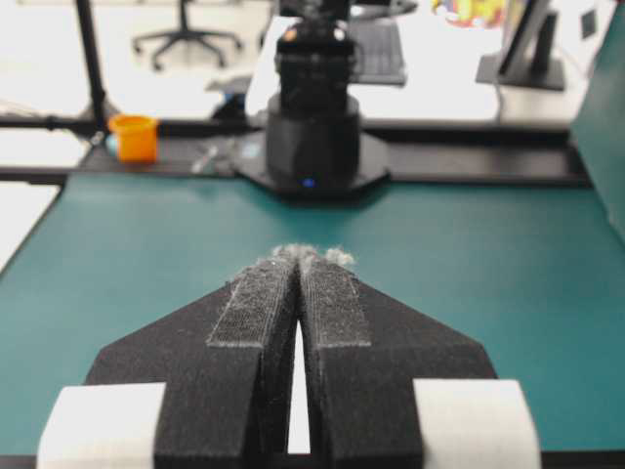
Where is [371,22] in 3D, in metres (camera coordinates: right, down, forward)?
(0.156, -0.549, 1.578)

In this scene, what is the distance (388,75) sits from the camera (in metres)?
1.226

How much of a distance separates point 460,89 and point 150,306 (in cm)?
78.8

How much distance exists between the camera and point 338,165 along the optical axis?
2.563 ft

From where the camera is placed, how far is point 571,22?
1.349 m

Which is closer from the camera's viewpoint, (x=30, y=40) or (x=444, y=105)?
(x=444, y=105)

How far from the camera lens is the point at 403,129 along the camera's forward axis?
3.150 feet

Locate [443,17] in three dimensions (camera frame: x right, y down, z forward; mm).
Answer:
(351, -588, 1647)

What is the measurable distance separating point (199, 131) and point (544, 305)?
57.4 centimetres

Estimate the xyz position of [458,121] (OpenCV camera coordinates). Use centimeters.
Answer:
(23.0, -18.8, 97.6)

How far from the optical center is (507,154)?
2.995ft

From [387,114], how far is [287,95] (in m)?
0.341

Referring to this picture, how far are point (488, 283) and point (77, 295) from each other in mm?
409

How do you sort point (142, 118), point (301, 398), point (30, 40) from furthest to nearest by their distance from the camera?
1. point (30, 40)
2. point (142, 118)
3. point (301, 398)

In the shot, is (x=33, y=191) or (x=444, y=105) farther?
(x=444, y=105)

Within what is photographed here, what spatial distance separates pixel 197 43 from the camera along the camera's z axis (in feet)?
10.720

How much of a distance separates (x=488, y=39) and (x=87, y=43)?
93.6 centimetres

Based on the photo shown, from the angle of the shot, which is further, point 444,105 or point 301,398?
point 444,105

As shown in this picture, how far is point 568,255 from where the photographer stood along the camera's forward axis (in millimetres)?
692

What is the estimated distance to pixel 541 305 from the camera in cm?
61.7

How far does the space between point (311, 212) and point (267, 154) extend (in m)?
0.112

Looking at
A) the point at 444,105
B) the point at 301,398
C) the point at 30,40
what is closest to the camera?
the point at 301,398

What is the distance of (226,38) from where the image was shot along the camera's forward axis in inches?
127.84
